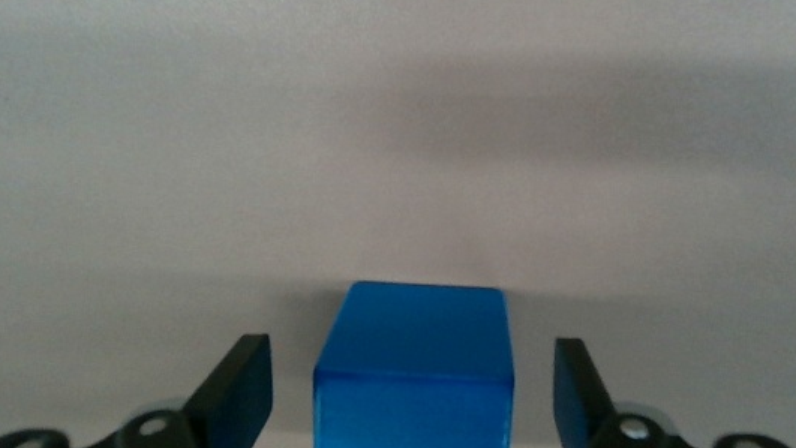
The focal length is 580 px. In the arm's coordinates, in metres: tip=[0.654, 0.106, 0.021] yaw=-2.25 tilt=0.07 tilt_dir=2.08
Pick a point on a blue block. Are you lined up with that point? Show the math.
Blue block: at (411, 394)
Going straight down, the gripper lands at: (418, 360)
Gap right in the image ≈ 0.001 m
Gap up in the image ≈ 0.006 m, after correcting for the viewing angle (in raw pixels, the point is below the landing spot)
Image right, in the arm's axes = (cos(yaw), sin(yaw)) = (cos(-2.25), sin(-2.25)) = (-0.628, -0.778)
Image up, in the arm's axes = (-sin(yaw), cos(yaw)) = (0.778, -0.628)
Move = gap right × image right + gap up × image up = 0.001 × (-0.628, -0.778) + 0.006 × (0.778, -0.628) = (0.004, -0.005) m
Target = tip + move = (0.654, 0.106) + (0.004, -0.005) = (0.658, 0.101) m
Distance to move = √(0.004² + (-0.005)²) = 0.006 m
Lined up (within 0.02 m)? 0.006 < 0.02, so yes
